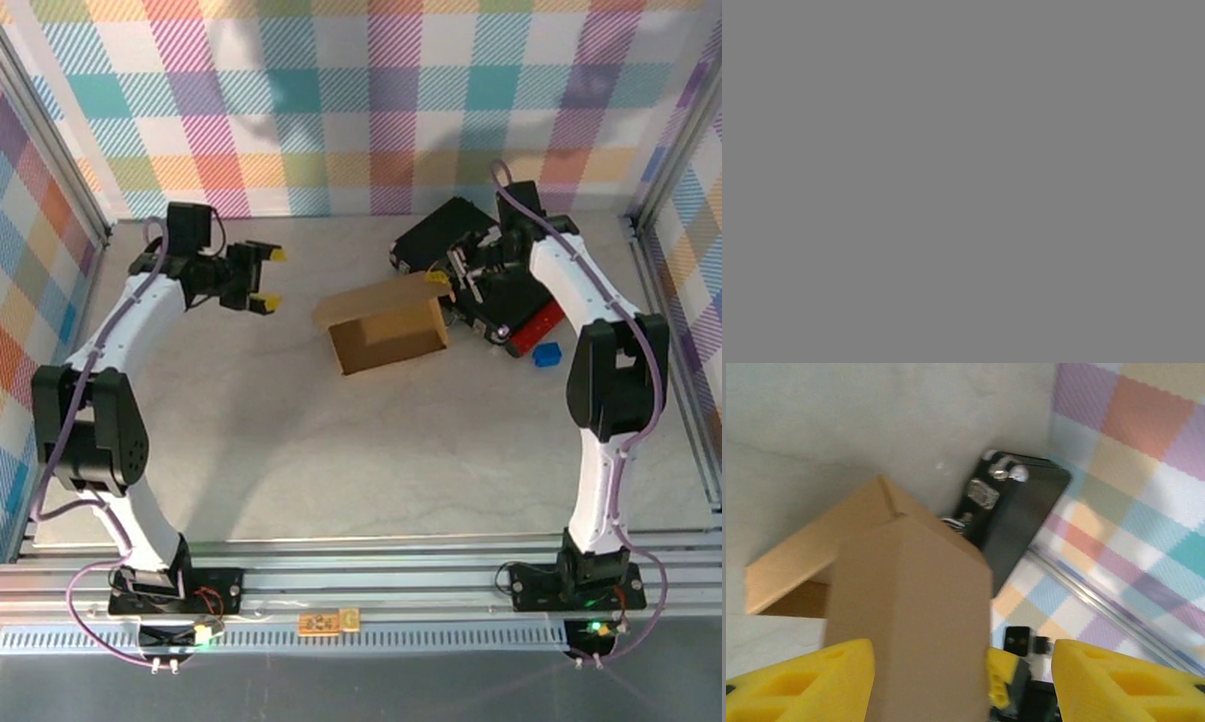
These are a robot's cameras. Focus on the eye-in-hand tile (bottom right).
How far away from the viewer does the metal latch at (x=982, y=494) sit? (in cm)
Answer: approximately 37.0 centimetres
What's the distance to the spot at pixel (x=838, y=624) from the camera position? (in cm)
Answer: approximately 18.3 centimetres
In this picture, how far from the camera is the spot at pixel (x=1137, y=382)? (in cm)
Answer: approximately 32.5 centimetres
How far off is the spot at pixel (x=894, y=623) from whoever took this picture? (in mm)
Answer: approximately 176 millimetres
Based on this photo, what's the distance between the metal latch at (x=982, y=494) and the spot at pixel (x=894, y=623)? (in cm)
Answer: approximately 23.3 centimetres
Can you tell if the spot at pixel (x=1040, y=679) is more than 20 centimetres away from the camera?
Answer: yes
